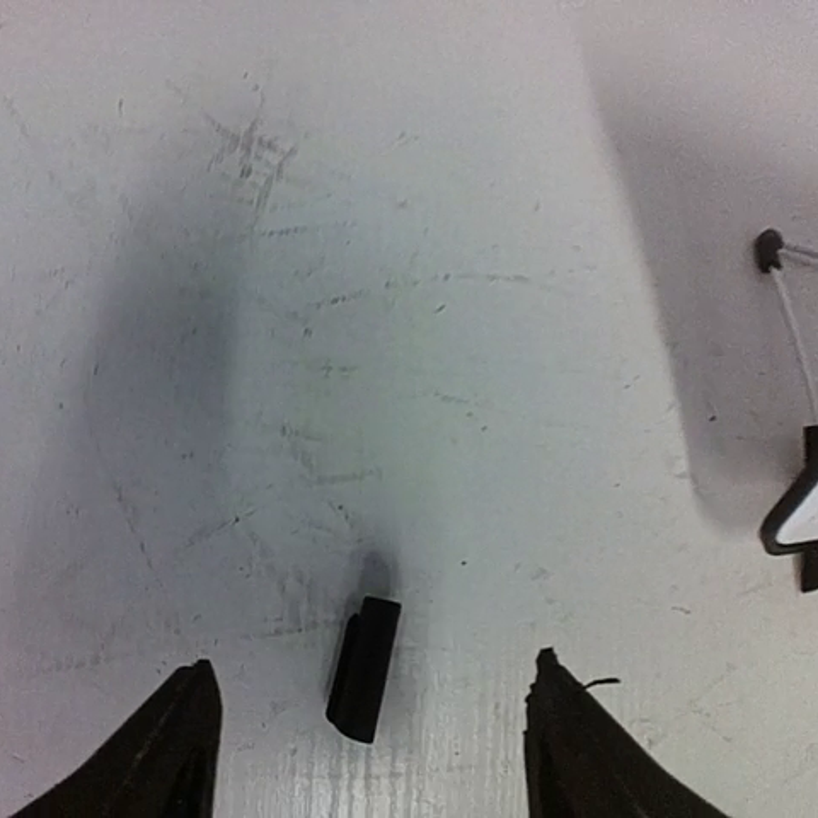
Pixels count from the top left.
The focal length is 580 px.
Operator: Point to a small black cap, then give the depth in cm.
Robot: column 363, row 667, 15 centimetres
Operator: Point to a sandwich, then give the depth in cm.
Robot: Not in view.
